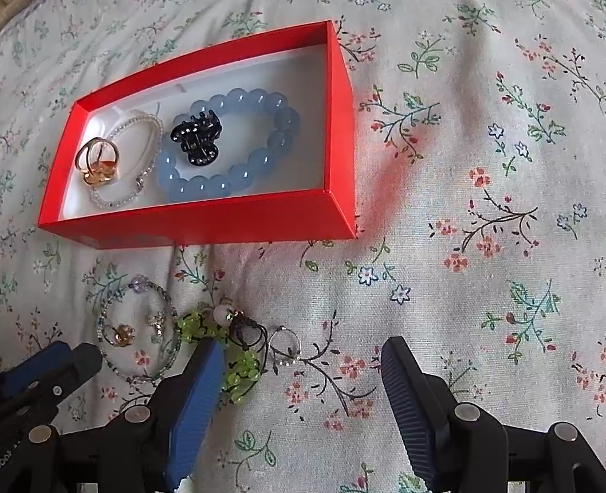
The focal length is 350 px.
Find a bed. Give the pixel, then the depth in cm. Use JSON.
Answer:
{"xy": [544, 155], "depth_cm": 15.9}

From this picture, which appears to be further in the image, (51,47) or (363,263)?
(51,47)

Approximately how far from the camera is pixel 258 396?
0.16m

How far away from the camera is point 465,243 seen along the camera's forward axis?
0.523ft

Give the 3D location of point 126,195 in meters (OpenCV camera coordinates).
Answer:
(-0.099, -0.029, 0.180)

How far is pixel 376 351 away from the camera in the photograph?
0.508ft

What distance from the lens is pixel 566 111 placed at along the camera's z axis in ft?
0.52

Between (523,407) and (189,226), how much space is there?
0.18 m

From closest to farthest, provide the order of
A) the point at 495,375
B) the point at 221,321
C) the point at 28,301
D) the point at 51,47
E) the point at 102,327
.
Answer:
the point at 495,375, the point at 221,321, the point at 102,327, the point at 28,301, the point at 51,47

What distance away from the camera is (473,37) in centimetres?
18.5

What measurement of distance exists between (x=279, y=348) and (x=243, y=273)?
44 mm

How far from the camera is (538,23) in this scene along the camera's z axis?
17.7cm

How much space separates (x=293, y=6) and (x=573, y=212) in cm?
24.1

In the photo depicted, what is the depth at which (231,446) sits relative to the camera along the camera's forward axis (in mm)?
153

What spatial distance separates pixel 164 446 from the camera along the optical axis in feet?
0.22

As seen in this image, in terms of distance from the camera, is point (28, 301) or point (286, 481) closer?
point (286, 481)

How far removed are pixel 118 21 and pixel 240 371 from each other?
434 millimetres

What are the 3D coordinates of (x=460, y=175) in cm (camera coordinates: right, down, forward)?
(8.1, -3.7, 16.5)
